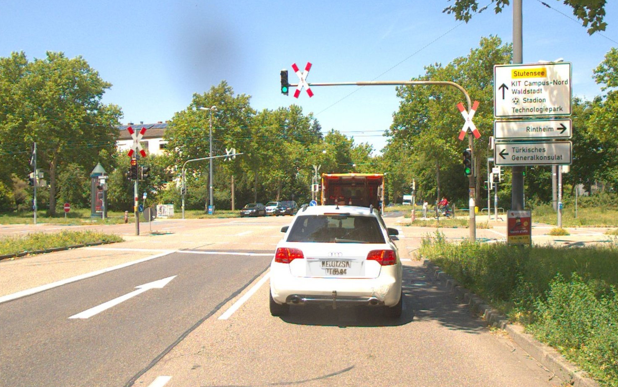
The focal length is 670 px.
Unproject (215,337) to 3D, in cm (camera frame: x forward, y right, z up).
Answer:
(749, -103, -152)

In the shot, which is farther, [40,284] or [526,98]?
[526,98]

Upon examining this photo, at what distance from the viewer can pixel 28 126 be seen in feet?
212

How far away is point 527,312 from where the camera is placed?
794 centimetres

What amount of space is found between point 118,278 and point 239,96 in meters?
63.8

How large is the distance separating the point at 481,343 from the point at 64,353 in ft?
14.3

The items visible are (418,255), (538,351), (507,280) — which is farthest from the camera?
(418,255)

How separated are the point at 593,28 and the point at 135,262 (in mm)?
11494

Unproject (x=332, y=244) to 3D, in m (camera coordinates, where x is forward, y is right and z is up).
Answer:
(8.08, 0.28, -0.59)

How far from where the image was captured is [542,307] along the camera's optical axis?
7.31m

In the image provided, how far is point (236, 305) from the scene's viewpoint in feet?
32.0

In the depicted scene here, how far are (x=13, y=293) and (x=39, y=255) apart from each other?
8.28m

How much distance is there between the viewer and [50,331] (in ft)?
26.0

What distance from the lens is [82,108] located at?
224 feet

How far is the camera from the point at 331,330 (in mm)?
7900

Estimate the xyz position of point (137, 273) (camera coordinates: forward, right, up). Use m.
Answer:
(14.22, -3.58, -1.59)

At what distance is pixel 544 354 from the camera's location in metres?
6.47

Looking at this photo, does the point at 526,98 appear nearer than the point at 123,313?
No

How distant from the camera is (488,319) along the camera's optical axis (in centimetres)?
867

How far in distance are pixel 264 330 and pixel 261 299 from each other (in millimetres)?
2340

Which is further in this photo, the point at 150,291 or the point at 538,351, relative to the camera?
the point at 150,291

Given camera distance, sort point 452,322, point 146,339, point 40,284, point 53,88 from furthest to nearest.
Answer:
point 53,88
point 40,284
point 452,322
point 146,339

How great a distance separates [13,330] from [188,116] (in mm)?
70591
